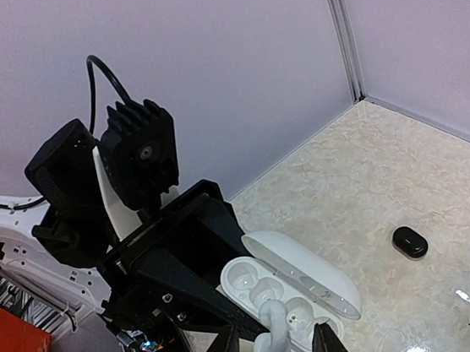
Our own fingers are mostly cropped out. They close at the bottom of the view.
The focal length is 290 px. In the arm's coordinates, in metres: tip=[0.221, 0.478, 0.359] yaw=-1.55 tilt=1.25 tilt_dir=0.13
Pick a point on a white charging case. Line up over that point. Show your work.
White charging case: at (316, 291)
Spot straight below the gripper: (289, 347)
Offset right in the picture ≈ 0.013 m
Offset up in the picture ≈ 0.025 m
Picture right, in the arm's axes = (cos(yaw), sin(yaw)) = (cos(-1.55), sin(-1.55)) = (0.021, -1.000)
Picture up, in the arm's axes = (-sin(yaw), cos(yaw)) = (1.000, 0.021)
Move = offset right × picture right + offset up × picture up = 0.013 × (0.021, -1.000) + 0.025 × (1.000, 0.021) = (0.025, -0.012) m
Goal = tip + move = (0.221, 0.478) + (0.025, -0.012) = (0.246, 0.466) m
Length of the move = √(0.025² + (-0.012)²) = 0.028 m
Already lined up (within 0.02 m)? 0.028 ≥ 0.02, so no
